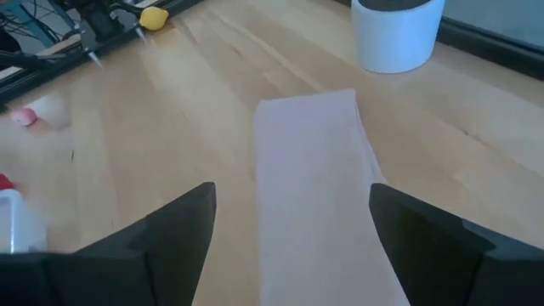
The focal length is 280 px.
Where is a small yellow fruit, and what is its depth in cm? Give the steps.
Location: (153, 17)
Edge pixels: (140, 14), (165, 22)
Size in pixels = sqrt((165 - 140)^2 + (22 - 14)^2) = 26 px
Actual size ≈ 5.1 cm
Distance from the camera = focal length * actual size / size in pixels = 280 * 5.1 / 26 = 54.9 cm
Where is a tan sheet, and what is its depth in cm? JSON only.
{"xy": [310, 170], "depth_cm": 26.4}
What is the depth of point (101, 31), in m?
0.567
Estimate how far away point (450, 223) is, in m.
0.071
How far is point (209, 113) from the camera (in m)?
0.366
